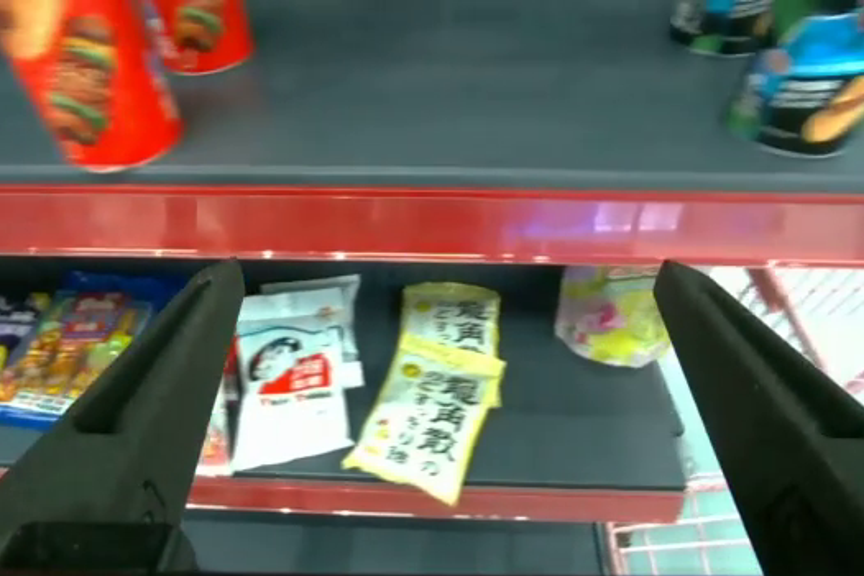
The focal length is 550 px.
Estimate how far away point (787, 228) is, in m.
0.286
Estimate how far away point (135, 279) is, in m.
0.771
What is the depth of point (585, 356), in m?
0.700
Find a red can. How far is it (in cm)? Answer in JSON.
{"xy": [73, 41], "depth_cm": 25.3}
